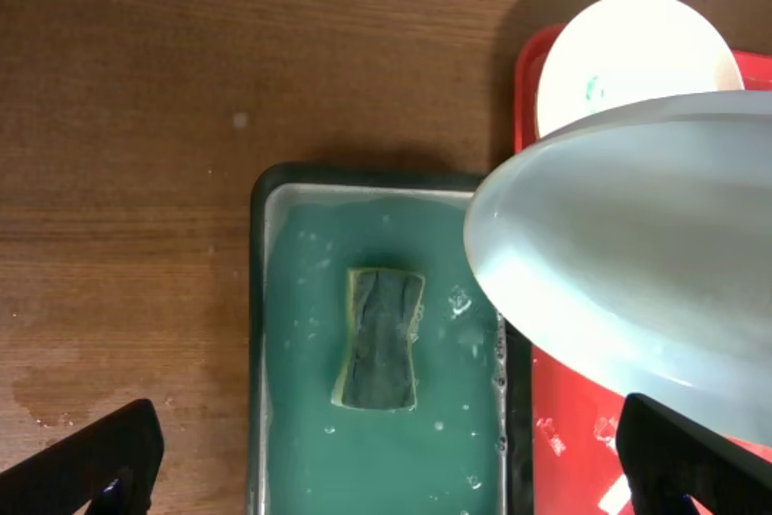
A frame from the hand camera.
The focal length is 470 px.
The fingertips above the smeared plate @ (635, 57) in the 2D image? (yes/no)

No.

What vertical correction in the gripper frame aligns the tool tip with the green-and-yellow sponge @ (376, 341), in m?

0.103 m down.

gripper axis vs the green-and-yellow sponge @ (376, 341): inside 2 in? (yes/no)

No.

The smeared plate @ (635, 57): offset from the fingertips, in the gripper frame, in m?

0.204 m right, 0.053 m up and 0.354 m forward.

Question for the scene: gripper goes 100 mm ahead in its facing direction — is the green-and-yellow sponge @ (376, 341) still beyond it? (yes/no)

Yes.

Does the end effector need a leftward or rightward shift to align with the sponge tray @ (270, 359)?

Left.

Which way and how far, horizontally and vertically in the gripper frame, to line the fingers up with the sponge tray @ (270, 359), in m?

0.082 m left and 0.126 m down.

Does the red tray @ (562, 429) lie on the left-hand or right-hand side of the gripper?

Right.

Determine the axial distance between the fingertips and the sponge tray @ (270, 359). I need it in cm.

~17.9 cm.

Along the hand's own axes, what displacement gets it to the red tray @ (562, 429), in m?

0.130 m right, 0.203 m down and 0.192 m forward.

